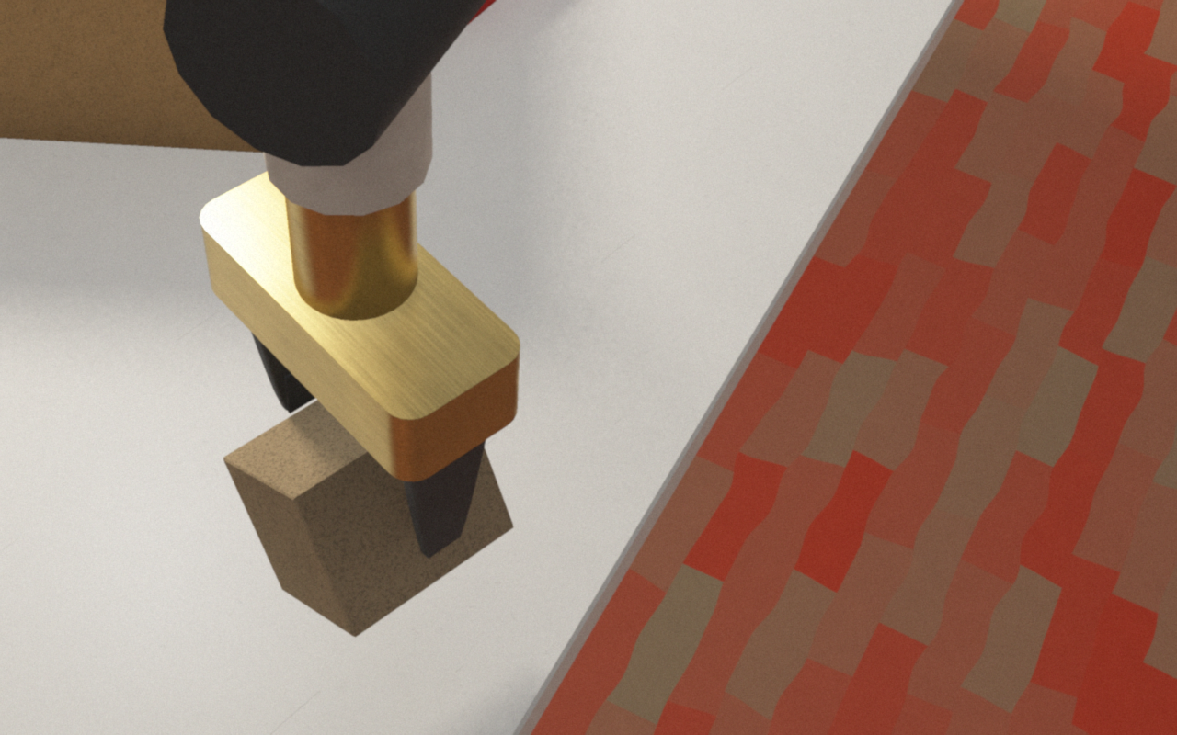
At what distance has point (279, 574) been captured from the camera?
0.769 meters

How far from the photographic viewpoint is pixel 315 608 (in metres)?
0.751

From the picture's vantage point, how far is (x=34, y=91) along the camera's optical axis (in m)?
0.994

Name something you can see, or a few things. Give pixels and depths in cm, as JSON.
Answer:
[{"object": "box", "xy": [347, 520], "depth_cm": 71.5}]

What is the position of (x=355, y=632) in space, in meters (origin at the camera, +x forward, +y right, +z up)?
(0.729, -0.097, -0.110)

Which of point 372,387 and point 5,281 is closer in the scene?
point 372,387

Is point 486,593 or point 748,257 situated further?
point 748,257

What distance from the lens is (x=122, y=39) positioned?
0.965 meters

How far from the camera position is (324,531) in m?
0.709

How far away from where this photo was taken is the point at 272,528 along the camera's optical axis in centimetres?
74.0

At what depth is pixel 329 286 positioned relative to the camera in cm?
62.0

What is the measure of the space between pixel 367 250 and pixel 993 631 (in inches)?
56.09

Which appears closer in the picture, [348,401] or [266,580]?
[348,401]

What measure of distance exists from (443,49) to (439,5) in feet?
0.069

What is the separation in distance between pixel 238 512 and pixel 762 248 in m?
0.341

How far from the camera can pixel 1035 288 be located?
2222mm

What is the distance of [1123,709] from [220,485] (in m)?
1.257

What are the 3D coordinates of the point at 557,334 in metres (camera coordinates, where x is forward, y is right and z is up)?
(0.964, -0.017, 0.018)
